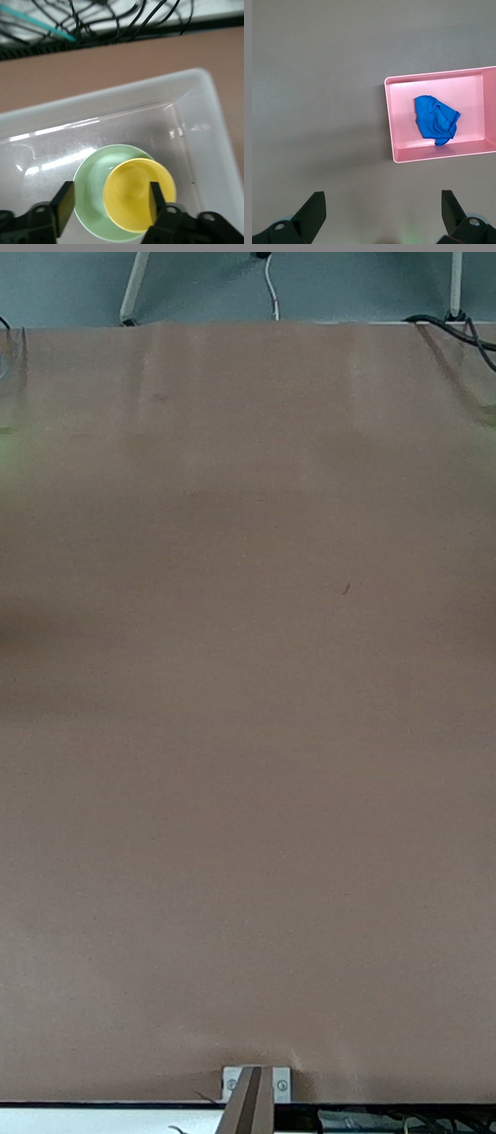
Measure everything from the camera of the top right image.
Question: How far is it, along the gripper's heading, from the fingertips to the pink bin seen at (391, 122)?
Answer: 0.427 m

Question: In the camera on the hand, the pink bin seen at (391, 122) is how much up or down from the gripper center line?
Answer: up 0.010 m

